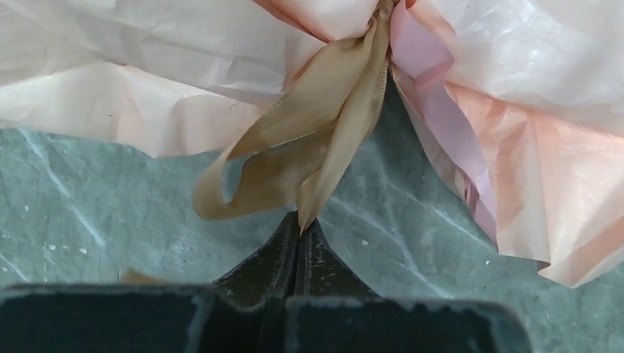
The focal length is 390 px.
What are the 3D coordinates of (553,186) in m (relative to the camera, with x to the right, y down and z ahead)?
(0.080, 0.003, 0.125)

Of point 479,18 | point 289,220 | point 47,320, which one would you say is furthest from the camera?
point 289,220

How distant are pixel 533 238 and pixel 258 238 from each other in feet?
0.378

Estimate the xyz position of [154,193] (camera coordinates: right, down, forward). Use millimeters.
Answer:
(-75, 8, 186)

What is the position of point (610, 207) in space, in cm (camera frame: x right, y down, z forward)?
(9.6, 1.0, 12.2)

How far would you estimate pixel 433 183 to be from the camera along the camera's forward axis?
17.7cm

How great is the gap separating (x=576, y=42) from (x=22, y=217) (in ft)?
0.786

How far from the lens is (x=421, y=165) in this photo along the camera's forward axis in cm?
17.7

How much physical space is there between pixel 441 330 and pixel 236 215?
0.148m

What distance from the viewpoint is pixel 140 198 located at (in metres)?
0.187

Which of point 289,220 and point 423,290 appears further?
point 423,290

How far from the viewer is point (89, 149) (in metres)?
0.186

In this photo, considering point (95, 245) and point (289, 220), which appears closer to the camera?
point (289, 220)

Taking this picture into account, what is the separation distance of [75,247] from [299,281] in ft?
0.510

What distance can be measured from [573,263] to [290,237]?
9.6 cm

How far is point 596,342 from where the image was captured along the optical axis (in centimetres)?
17.8

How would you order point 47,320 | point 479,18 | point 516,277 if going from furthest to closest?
point 516,277 → point 479,18 → point 47,320

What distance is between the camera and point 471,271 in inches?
7.04

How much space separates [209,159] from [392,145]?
8.5 centimetres

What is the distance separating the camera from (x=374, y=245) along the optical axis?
0.181 meters

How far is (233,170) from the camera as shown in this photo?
0.181m

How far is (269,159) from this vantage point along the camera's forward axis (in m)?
0.162
